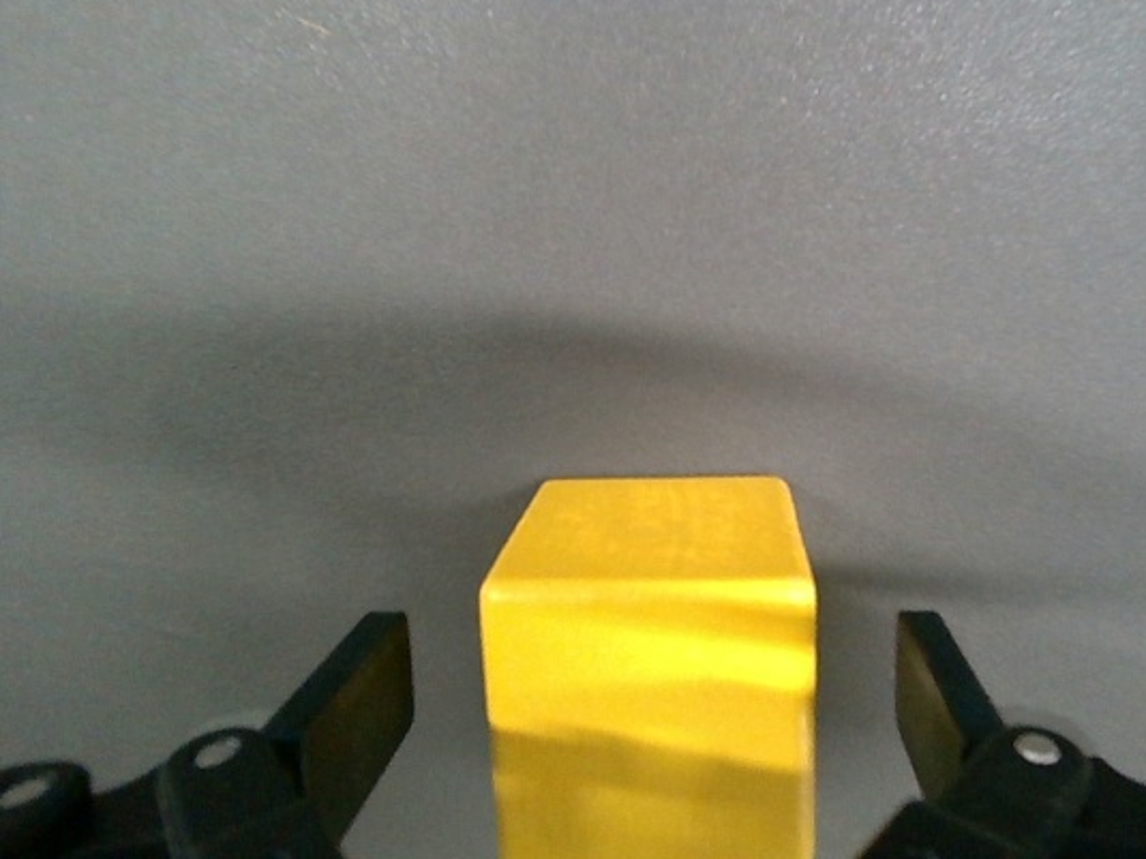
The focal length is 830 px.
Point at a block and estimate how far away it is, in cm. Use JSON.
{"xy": [645, 603], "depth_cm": 11.7}
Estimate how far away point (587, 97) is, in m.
0.158
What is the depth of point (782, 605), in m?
0.118
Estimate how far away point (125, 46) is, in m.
0.156
